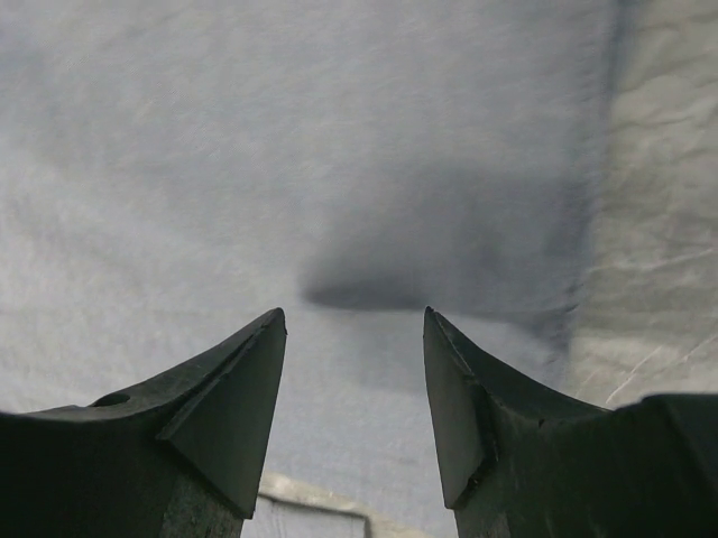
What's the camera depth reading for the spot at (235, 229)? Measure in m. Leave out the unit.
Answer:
0.165
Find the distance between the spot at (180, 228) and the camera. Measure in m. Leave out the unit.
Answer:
0.170
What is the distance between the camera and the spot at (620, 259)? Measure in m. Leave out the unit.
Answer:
0.139
